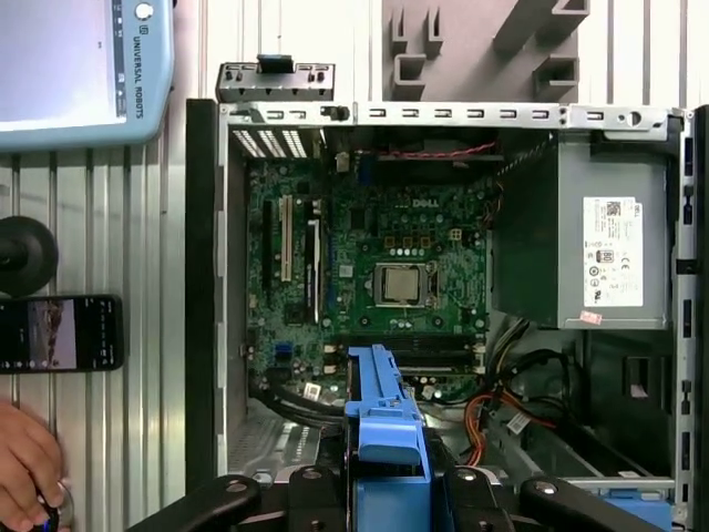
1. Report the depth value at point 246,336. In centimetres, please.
44.2 cm.
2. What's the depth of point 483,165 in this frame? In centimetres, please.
32.2 cm.
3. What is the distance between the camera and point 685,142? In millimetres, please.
299 mm.
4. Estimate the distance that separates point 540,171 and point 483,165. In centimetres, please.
5.2 cm.
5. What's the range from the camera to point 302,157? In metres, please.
0.437 m.
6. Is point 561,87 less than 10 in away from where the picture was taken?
No.
